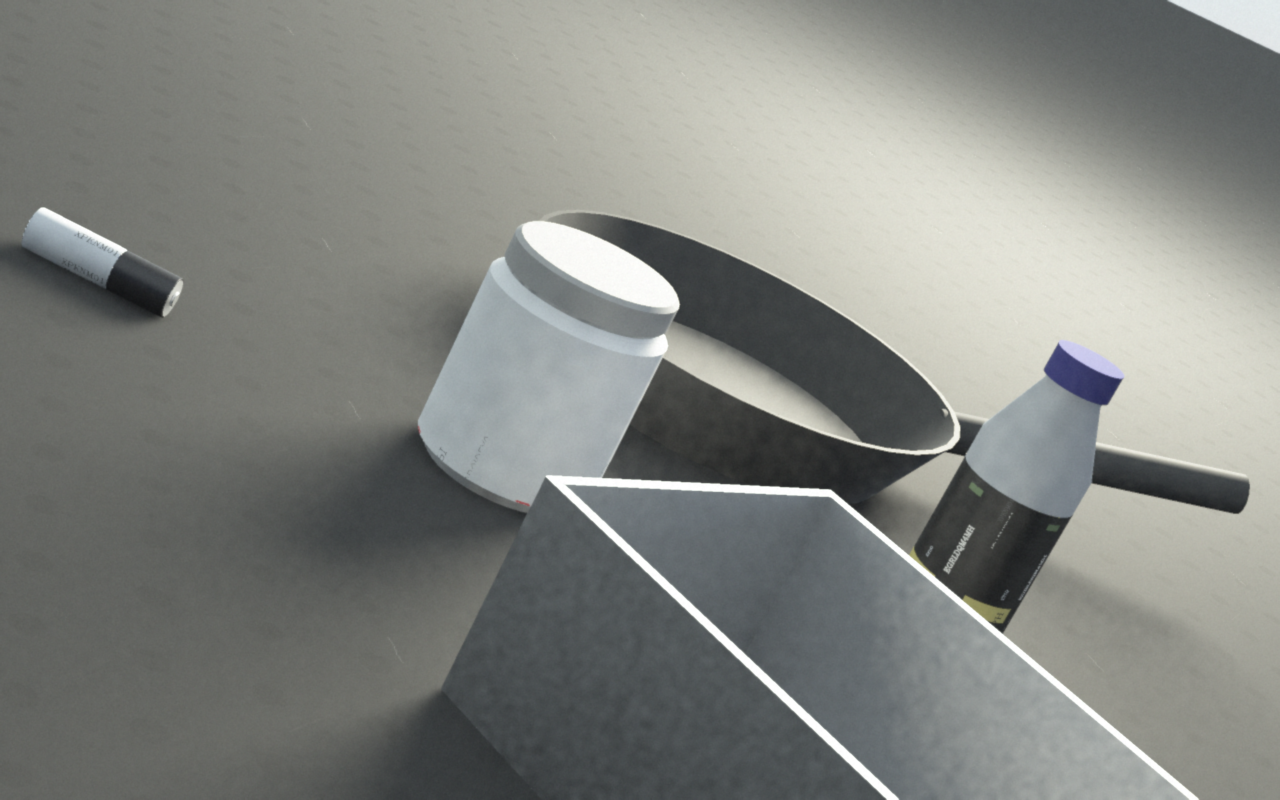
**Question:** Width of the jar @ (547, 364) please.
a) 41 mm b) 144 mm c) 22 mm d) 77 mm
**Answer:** d

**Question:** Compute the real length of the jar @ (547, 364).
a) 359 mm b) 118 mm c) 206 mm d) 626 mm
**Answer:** b

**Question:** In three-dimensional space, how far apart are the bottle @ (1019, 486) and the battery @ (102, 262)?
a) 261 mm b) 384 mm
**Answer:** b

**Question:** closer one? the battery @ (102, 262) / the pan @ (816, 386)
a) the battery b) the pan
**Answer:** a

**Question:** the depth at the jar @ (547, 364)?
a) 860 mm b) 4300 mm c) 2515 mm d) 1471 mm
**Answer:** a

